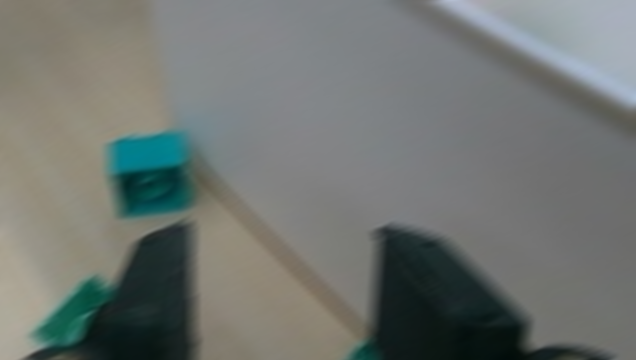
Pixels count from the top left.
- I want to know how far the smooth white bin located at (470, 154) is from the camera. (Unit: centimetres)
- about 13.4 cm
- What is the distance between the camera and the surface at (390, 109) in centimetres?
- about 14.6 cm
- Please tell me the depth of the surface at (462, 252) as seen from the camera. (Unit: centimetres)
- about 14.8 cm
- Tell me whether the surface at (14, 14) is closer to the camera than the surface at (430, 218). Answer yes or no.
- no
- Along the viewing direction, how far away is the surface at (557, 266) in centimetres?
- about 13.4 cm
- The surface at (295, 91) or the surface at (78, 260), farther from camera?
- the surface at (78, 260)
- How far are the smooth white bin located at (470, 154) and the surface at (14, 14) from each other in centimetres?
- about 32.1 cm
